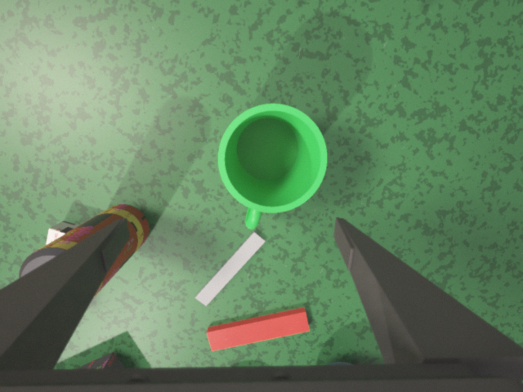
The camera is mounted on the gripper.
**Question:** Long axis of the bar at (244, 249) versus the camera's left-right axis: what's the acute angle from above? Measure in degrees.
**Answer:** approximately 49°

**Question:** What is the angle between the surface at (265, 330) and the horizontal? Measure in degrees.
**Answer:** approximately 0°

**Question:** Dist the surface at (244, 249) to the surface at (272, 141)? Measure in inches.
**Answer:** approximately 4.8 in

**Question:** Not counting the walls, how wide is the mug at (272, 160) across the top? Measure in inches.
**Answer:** approximately 2.9 in

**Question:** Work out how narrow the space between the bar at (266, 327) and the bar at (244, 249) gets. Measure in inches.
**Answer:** approximately 1.2 in

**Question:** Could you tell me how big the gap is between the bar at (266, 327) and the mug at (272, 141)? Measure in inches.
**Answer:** approximately 5.3 in

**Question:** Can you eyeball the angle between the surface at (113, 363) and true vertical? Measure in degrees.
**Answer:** approximately 0°

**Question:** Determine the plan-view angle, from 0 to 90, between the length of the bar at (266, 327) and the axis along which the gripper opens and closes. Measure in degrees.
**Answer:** approximately 13°

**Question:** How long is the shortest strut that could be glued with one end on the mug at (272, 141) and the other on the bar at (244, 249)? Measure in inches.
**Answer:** approximately 1.5 in

